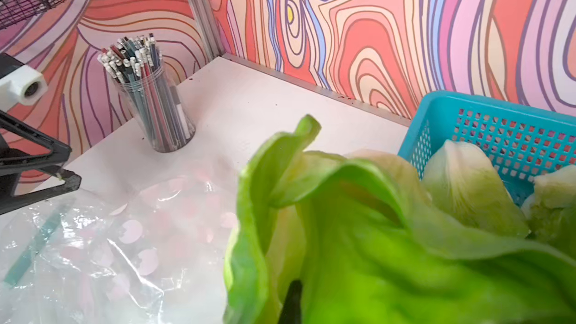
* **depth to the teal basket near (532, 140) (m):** 0.411
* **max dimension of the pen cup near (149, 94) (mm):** 144
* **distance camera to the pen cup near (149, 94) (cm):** 50.5
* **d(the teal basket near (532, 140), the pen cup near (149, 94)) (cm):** 56.6
